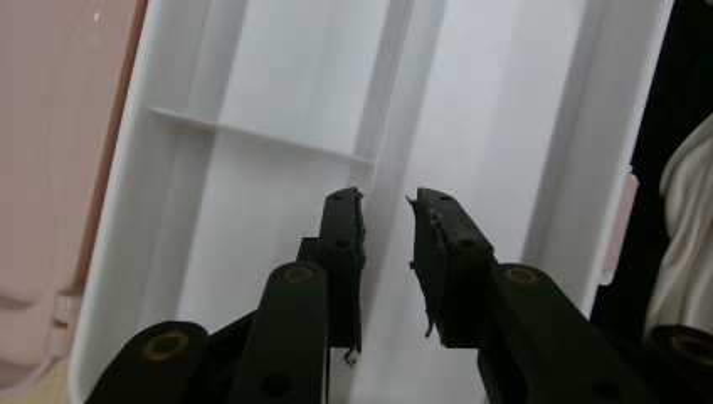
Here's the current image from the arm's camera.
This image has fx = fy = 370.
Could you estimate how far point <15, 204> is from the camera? It's roughly 14.7 centimeters from the lens.
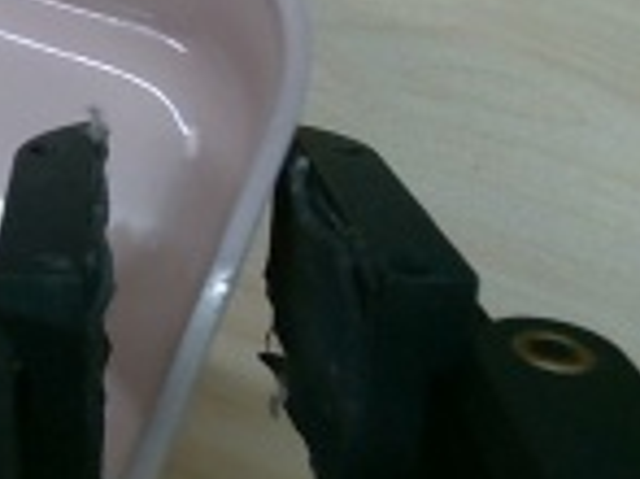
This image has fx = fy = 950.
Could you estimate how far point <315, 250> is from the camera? It's roughly 9.0 centimeters from the lens.
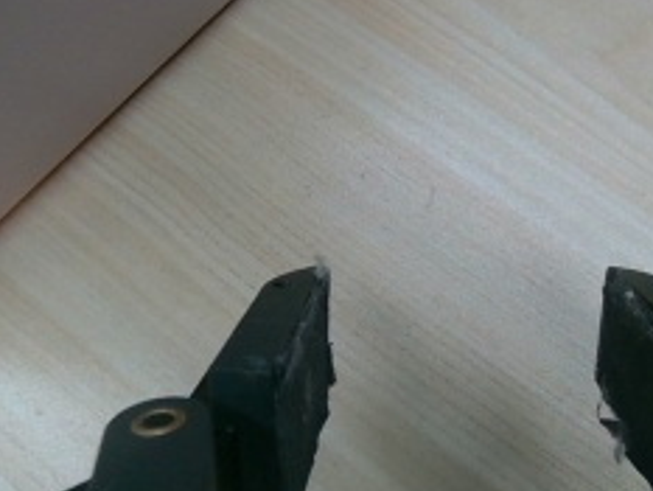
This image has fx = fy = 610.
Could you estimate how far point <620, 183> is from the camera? It's roughly 13.6 centimeters from the lens.
